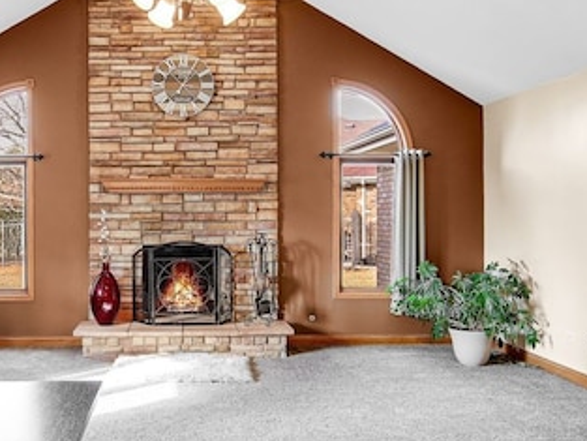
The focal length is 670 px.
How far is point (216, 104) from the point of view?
5.93m

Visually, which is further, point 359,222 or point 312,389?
point 359,222

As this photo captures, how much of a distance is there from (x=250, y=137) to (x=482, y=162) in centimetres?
213

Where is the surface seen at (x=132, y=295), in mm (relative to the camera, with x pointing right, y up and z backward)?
(-1430, -664, -5748)

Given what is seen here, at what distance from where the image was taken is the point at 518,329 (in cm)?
554

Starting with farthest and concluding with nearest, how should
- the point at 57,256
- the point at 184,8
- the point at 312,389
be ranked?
the point at 57,256 → the point at 312,389 → the point at 184,8

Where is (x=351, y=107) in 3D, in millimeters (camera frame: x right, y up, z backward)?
(502, 1033, -6266)

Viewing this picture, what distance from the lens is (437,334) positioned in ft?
18.9

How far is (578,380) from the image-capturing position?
16.7 feet

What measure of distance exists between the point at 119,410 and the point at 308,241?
2648mm

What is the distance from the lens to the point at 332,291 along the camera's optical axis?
615 centimetres

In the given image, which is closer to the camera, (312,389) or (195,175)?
(312,389)

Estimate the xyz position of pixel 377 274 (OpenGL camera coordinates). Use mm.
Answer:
(745, -500, -6405)

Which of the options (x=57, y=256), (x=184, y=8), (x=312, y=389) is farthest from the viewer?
(x=57, y=256)

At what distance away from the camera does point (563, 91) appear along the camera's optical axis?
5.23 m

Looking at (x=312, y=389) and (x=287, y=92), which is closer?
(x=312, y=389)

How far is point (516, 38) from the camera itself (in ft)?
16.2

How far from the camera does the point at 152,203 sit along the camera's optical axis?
19.1ft

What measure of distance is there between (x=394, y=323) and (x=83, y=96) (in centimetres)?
347

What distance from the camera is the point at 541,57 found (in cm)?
504

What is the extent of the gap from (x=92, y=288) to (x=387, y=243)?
107 inches

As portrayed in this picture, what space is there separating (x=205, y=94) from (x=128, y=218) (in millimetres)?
1305

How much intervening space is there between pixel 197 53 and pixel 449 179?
8.33 ft
